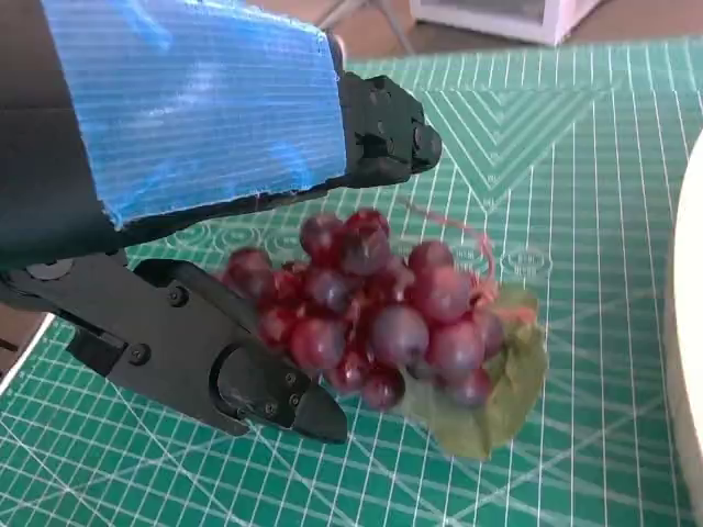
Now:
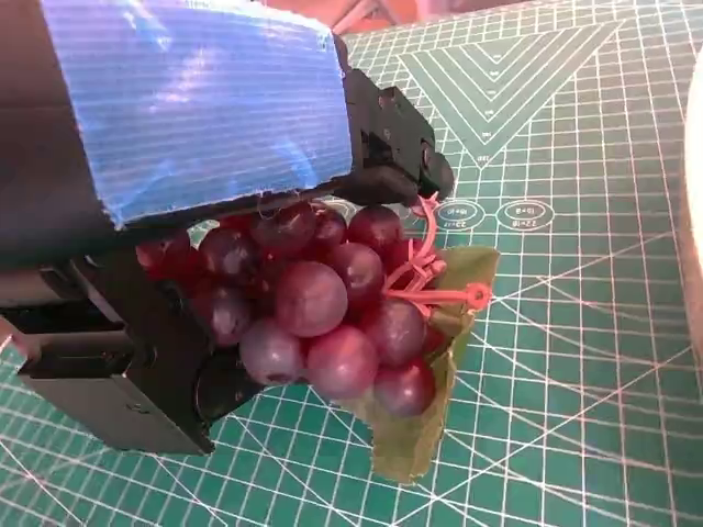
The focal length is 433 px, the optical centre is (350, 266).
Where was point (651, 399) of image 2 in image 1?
[629, 440]
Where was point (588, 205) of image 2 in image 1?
[581, 257]
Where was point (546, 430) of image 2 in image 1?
[541, 463]
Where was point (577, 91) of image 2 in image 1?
[575, 143]
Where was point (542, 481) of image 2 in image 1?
[538, 509]
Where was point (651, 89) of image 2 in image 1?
[641, 151]
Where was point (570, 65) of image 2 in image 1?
[569, 115]
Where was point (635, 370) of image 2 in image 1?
[616, 415]
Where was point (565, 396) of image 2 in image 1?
[557, 435]
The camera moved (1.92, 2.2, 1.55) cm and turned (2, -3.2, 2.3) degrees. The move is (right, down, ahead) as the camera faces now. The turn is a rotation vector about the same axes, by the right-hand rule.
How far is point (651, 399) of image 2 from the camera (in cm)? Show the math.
In image 1: (629, 440)
Lens distortion: small
Without the rotation = (629, 440) rotated by (-2, 3.2, -2.3) degrees = (677, 453)
Shift in y = 453 − 399 = 54 px
Pixels from centre = 453 − 266 = 187 px
Depth = (focal length × move down − pixels from centre × move ahead) ÷ shift = (433 × 2.2 − 187 × 1.55) ÷ 54 = (952.6 − 289.85) ÷ 54 = 662.75 ÷ 54 = 12.3 cm
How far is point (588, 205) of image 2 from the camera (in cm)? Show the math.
In image 1: (581, 257)
Lens distortion: small
Without the rotation = (581, 257) rotated by (-2, 3.2, -2.3) degrees = (613, 262)
Shift in y = 262 − 205 = 57 px
Pixels from centre = 262 − 266 = -4 px
Depth = (focal length × move down − pixels from centre × move ahead) ÷ shift = (433 × 2.2 − (-4) × 1.55) ÷ 57 = (952.6 − (-6.2)) ÷ 57 = 958.8 ÷ 57 = 16.8 cm
